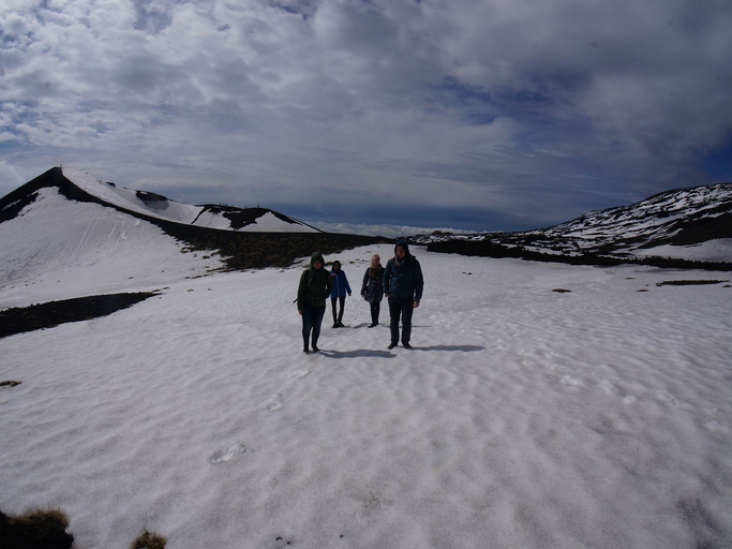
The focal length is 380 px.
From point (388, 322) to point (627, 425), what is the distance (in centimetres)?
879

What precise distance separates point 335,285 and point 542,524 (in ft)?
33.1

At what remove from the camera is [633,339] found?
9.51m

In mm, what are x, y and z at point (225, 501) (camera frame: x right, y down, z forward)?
(-1537, 2476, 4046)

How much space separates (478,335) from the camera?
10.8 m

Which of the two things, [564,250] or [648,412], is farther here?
[564,250]

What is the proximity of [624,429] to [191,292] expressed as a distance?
81.3 feet

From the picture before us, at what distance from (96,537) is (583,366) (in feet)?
26.2

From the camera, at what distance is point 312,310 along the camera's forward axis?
916 centimetres

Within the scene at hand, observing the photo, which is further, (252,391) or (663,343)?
(663,343)

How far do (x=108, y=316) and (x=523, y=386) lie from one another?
18988mm

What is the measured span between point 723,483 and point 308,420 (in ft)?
16.0

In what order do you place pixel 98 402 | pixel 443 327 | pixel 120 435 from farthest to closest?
1. pixel 443 327
2. pixel 98 402
3. pixel 120 435

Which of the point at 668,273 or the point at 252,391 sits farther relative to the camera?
the point at 668,273

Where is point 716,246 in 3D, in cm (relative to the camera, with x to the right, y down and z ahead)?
(5276, -425, 5894)

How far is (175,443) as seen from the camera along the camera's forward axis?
17.1ft

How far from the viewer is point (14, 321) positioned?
16543 millimetres

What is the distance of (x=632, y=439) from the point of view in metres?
4.87

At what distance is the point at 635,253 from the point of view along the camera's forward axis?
6305 centimetres

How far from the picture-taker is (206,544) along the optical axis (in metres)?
3.54

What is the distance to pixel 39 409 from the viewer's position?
6.52 metres

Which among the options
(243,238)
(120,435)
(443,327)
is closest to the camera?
(120,435)

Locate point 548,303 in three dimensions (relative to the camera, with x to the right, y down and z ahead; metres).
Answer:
(7.65, 1.25, 16.18)
